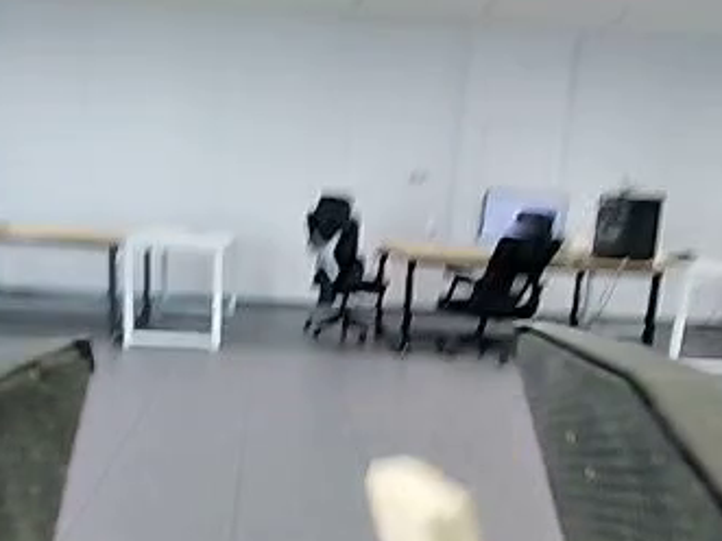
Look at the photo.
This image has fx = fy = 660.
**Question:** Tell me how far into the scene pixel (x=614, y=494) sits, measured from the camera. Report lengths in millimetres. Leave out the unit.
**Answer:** 76

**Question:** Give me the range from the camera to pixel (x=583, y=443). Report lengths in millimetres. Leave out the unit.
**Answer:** 83

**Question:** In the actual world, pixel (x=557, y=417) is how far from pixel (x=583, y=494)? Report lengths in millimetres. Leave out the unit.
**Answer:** 10

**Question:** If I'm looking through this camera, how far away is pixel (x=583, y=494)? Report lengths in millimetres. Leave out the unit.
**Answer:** 83

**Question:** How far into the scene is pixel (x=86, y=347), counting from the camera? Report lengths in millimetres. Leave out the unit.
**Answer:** 94

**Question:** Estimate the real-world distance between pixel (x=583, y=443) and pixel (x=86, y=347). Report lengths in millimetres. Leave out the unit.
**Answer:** 70

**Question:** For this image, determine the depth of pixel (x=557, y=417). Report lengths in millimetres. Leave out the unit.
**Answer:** 89

